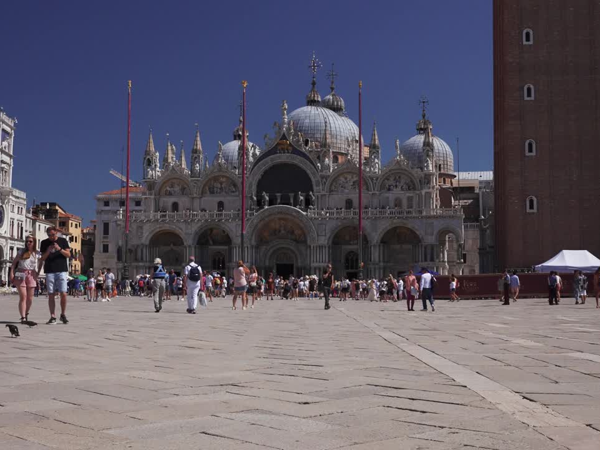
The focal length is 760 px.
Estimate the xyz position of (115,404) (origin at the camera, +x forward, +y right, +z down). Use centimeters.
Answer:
(504, -122, 119)

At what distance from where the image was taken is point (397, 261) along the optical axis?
2189 inches

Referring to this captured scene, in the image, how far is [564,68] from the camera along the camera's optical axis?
4066 cm

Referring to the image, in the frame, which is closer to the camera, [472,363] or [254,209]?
[472,363]

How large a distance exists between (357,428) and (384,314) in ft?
52.1

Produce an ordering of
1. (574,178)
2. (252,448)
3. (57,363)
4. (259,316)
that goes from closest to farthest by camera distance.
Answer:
(252,448)
(57,363)
(259,316)
(574,178)

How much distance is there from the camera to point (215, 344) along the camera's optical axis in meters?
9.48

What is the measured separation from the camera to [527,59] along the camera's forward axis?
41.0m

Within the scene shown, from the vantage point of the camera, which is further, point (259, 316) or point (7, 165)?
point (7, 165)

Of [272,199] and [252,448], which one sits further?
[272,199]

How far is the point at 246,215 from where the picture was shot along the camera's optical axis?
5674 centimetres

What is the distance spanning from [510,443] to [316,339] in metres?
6.77

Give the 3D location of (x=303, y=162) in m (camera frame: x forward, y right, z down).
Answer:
(57.73, 0.27, -4.75)

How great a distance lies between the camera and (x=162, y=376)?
250 inches

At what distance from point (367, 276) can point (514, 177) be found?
1697 cm

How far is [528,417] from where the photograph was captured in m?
4.54

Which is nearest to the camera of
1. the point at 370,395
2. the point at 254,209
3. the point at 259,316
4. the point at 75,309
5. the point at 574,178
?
the point at 370,395

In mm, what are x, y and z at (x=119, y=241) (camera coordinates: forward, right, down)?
(69244, -16469, 1508)

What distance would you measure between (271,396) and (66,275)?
739 cm

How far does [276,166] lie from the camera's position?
58626 mm

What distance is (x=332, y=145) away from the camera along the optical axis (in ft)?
219

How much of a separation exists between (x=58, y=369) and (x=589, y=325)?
10517 mm

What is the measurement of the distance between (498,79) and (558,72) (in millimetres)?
3547
